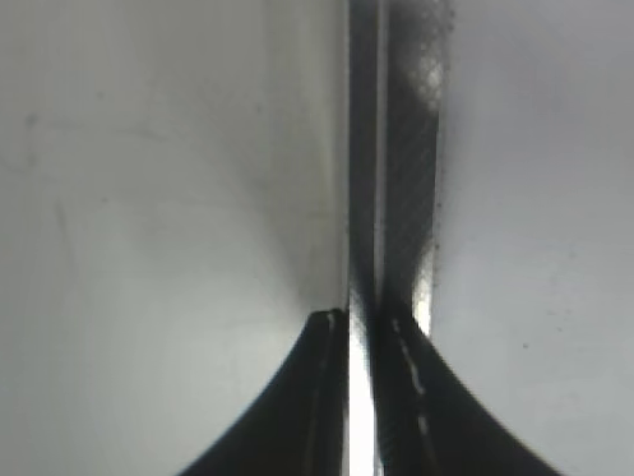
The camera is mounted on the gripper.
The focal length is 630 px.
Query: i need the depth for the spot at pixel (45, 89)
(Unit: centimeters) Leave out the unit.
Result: 10.6
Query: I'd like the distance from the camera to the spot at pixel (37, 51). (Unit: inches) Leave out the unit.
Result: 4.1
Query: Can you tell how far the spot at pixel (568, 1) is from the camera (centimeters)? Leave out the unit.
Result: 10.0
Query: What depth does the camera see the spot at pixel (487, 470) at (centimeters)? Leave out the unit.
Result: 7.0
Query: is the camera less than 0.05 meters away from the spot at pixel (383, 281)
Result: Nope
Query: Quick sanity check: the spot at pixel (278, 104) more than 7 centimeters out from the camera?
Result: Yep
